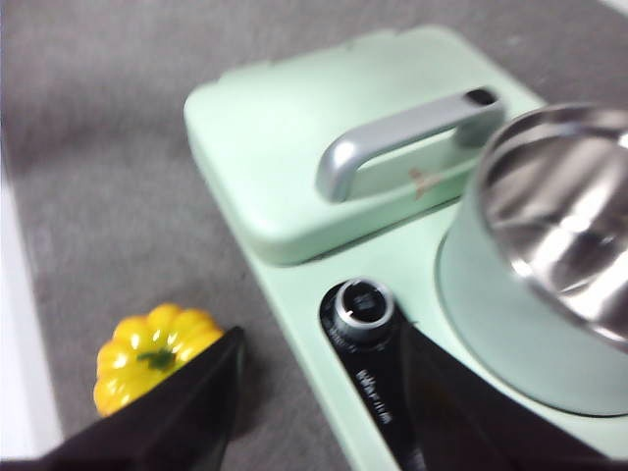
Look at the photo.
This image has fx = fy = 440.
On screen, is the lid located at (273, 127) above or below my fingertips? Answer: above
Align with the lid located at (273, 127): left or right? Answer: left
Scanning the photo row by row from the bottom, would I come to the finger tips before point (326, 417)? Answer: no
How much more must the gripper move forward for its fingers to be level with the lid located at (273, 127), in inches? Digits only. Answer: 8.6
